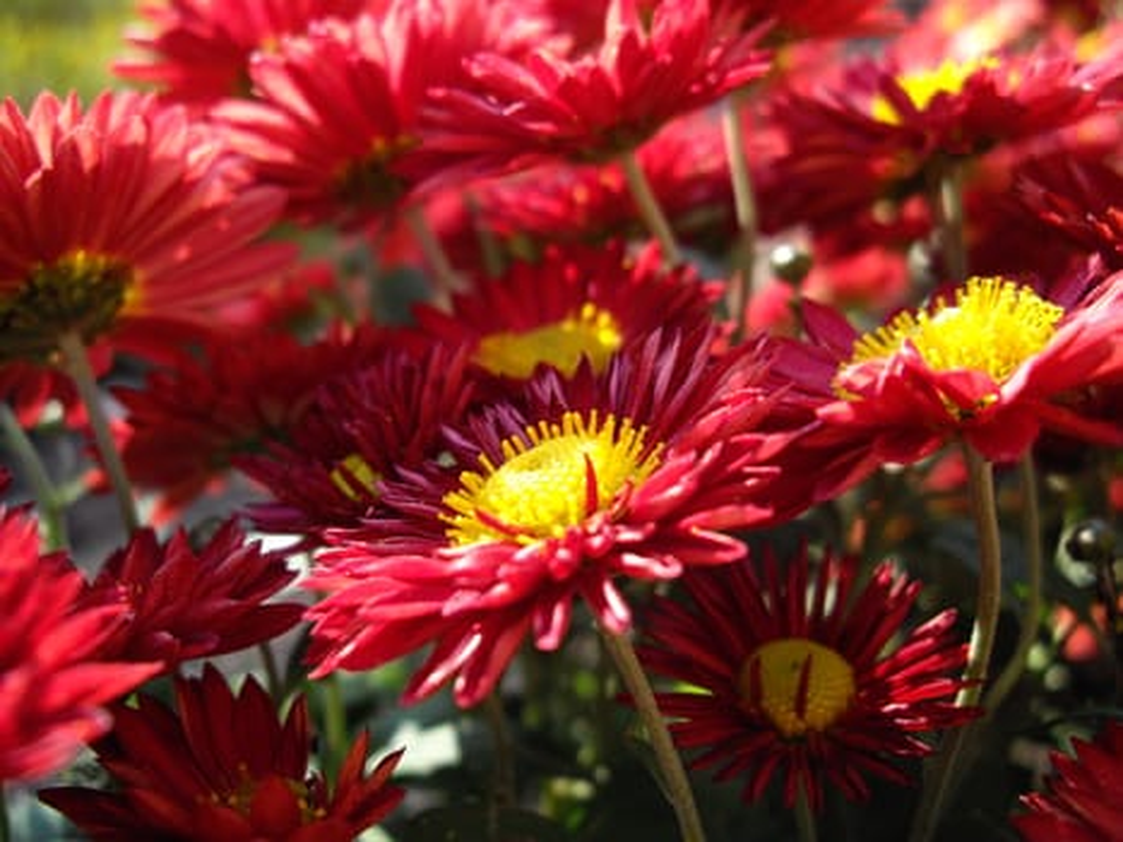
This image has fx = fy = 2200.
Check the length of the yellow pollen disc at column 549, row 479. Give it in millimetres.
20 millimeters

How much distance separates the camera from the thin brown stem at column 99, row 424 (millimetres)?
237 millimeters

